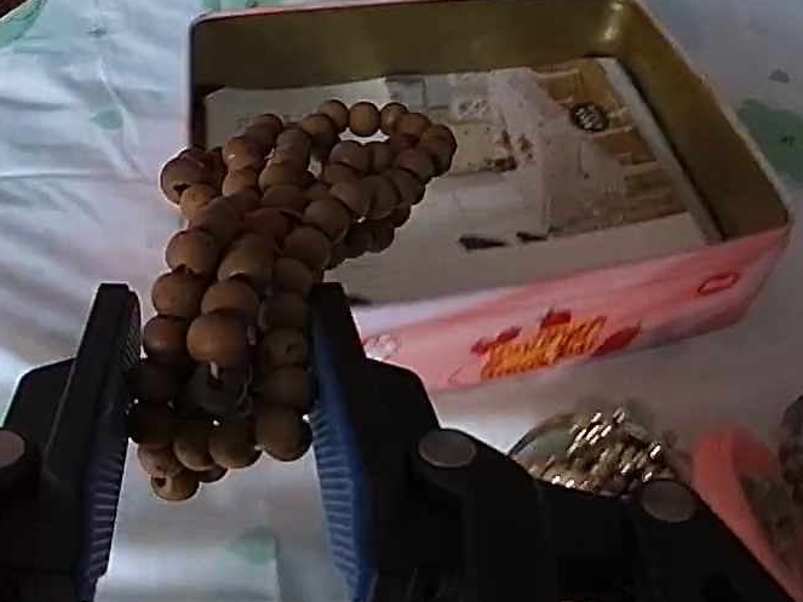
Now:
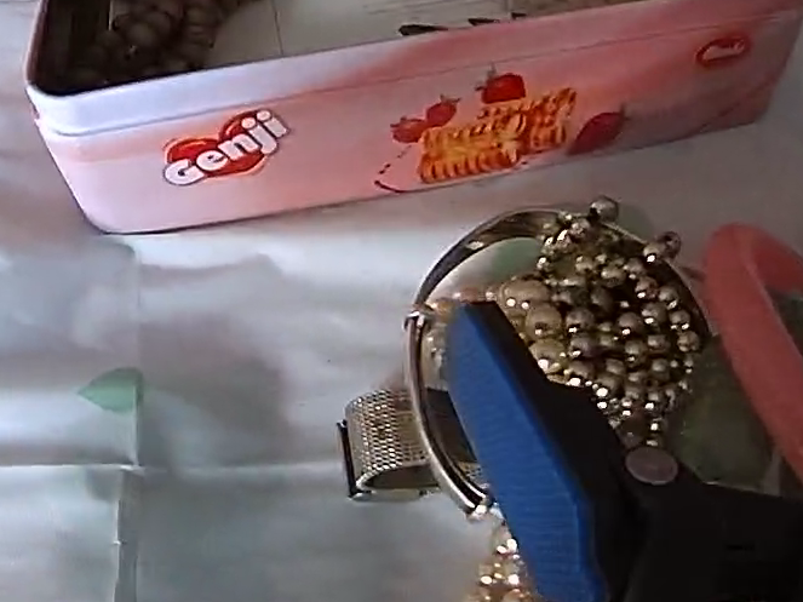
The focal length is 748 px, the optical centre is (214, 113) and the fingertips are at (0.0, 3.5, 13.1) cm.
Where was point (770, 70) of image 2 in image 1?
[752, 289]
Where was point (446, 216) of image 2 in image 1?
[499, 407]
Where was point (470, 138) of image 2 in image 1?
[524, 351]
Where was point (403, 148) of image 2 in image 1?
[475, 357]
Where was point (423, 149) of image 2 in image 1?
[488, 358]
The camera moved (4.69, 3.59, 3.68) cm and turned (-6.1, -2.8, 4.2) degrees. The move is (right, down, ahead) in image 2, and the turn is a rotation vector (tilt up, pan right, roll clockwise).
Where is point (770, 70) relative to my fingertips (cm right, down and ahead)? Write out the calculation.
Same point in image 1: (752, 289)
Lens distortion: too large to triangulate
Estimated depth ~ 15.3 cm
Right of the camera ~ 14.4 cm
Down from the camera ~ -1.1 cm
From the fingertips = (right, down, depth) - fingertips = (14.4, -1.1, 15.3) - (0.0, 3.5, 13.1) = (14.4, -4.6, 2.2) cm
Would the fingertips close on that exact spot? no
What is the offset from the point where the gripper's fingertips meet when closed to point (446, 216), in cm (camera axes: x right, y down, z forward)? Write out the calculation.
Same point in image 1: (499, 407)
Lens distortion: too large to triangulate
Estimated depth ~ 16.7 cm
Right of the camera ~ 5.4 cm
Down from the camera ~ 2.4 cm
From the fingertips = (right, down, depth) - fingertips = (5.4, 2.4, 16.7) - (0.0, 3.5, 13.1) = (5.4, -1.1, 3.6) cm
Would the fingertips close on that exact spot? no
